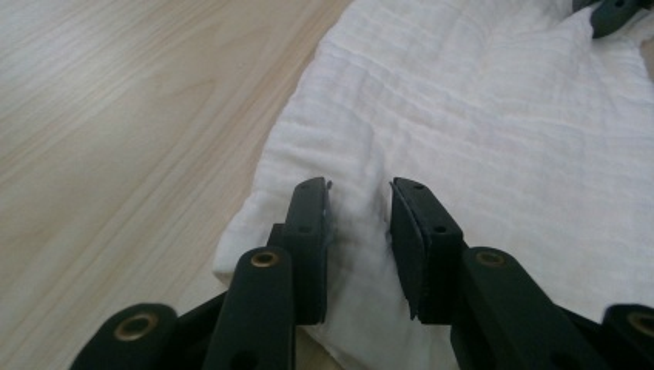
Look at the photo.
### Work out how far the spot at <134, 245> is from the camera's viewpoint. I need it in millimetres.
Approx. 110mm.

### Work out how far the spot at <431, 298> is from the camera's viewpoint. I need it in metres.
Approx. 0.075m.

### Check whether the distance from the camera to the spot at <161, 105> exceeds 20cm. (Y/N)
N.

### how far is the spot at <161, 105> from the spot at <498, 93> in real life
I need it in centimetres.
Approx. 13.9cm.

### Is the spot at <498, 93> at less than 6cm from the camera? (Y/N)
N.

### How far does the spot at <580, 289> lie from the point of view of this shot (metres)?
Approx. 0.092m.

